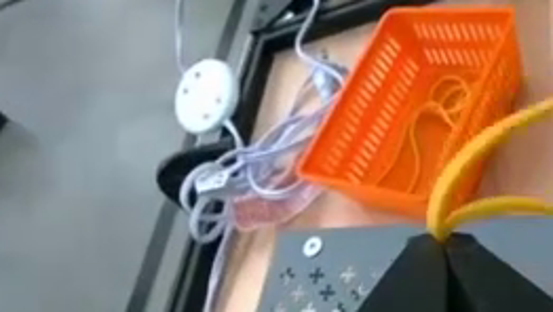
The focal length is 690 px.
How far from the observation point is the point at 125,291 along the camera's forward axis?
2094mm

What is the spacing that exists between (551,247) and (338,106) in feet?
0.862

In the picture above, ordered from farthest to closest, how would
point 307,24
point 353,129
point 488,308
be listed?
point 307,24, point 353,129, point 488,308

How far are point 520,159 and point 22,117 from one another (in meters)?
3.086

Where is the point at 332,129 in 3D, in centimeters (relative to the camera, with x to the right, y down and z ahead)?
(4.1, -1.9, 48.1)

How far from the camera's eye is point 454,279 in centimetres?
8.5

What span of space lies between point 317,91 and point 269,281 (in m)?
0.308

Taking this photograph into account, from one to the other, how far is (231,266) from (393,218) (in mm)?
139

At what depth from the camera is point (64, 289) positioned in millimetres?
2296

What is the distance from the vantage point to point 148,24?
3.035m

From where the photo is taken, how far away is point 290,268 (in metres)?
0.311

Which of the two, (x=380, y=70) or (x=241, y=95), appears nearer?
(x=380, y=70)

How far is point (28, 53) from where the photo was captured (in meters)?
3.622

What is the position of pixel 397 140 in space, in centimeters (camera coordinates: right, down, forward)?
(9.2, -1.2, 50.6)

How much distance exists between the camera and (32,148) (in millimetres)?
2988

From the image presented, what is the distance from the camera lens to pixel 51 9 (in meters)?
3.823

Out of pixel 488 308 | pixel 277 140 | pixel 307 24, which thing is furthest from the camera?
pixel 307 24

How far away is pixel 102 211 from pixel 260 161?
197.9 centimetres

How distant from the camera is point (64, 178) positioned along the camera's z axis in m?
2.694

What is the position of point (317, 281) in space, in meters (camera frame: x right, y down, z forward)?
(0.019, 0.054, 0.297)

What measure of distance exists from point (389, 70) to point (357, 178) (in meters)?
0.086

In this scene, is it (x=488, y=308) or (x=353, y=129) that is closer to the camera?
(x=488, y=308)
